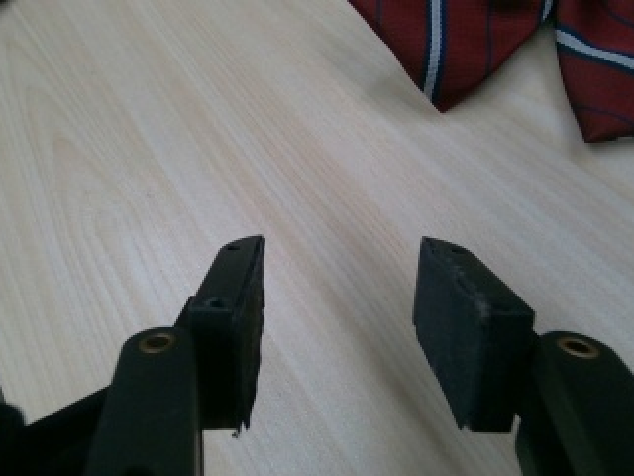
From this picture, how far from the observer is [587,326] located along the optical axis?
0.131m

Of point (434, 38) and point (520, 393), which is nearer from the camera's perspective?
point (520, 393)

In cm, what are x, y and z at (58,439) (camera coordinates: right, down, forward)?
(-3.7, 2.9, 6.0)

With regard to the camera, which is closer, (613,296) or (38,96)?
(613,296)

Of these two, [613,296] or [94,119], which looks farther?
[94,119]

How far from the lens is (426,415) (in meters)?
0.133

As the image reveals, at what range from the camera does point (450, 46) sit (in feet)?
0.485

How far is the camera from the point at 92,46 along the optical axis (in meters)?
0.216

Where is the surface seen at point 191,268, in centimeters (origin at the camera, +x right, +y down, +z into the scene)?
(-4.9, 1.2, 16.6)

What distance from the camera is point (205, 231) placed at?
0.556ft

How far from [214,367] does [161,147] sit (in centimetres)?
14.0

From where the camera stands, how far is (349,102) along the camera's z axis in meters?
0.172

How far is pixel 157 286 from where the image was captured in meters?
0.167

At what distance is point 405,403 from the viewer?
0.446ft

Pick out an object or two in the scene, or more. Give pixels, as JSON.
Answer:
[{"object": "red striped bow tie", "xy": [474, 38]}]

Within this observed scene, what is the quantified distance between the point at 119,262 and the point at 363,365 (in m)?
0.107

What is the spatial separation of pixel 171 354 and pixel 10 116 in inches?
8.66

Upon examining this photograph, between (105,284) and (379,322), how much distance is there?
11.1 centimetres
